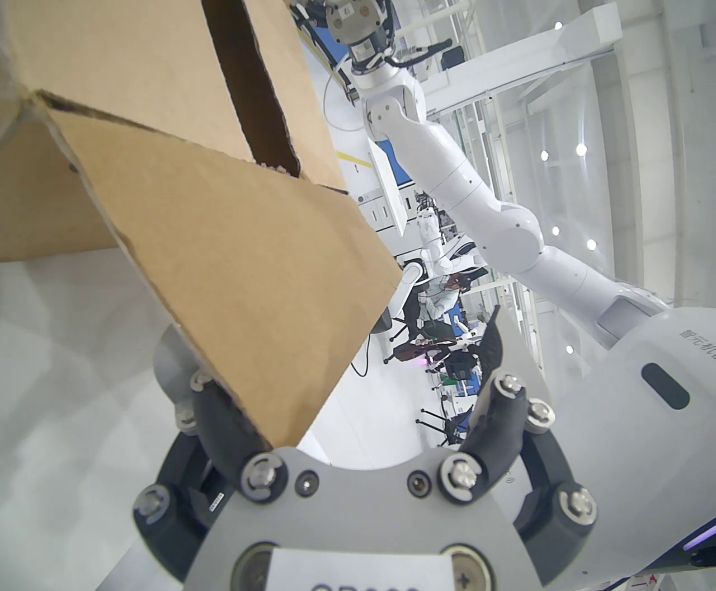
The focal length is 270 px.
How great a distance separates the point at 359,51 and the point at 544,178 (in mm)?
10290

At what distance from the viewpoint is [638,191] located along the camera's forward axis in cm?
616.8

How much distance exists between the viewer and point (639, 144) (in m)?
5.676

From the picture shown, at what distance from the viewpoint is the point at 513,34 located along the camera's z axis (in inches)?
234.25

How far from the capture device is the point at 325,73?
3.965m

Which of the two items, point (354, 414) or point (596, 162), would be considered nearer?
point (354, 414)

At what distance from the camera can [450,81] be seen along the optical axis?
250.37 inches

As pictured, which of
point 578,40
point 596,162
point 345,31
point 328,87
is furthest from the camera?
point 596,162

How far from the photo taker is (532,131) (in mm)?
7788

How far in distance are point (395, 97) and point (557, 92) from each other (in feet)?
33.892

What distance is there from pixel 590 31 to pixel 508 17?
1.958 meters

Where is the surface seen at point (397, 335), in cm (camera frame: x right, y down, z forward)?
(38.1, 45.7, 310.6)

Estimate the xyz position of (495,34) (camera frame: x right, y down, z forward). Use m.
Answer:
(3.176, -6.401, 6.037)

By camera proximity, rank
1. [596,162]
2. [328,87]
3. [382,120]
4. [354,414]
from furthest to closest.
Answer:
[596,162]
[328,87]
[354,414]
[382,120]

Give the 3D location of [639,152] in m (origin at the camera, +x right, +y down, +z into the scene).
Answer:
(6.556, -3.435, 5.753)

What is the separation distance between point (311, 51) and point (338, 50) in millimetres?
781

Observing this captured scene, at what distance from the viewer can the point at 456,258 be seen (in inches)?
72.29

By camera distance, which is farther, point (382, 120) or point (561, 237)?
point (561, 237)

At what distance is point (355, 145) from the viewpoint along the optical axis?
471.5cm

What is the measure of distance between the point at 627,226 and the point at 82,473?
10634mm

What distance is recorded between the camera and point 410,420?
3.167 metres

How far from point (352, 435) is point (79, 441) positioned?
1.899 metres

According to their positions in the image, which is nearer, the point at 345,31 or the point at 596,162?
the point at 345,31
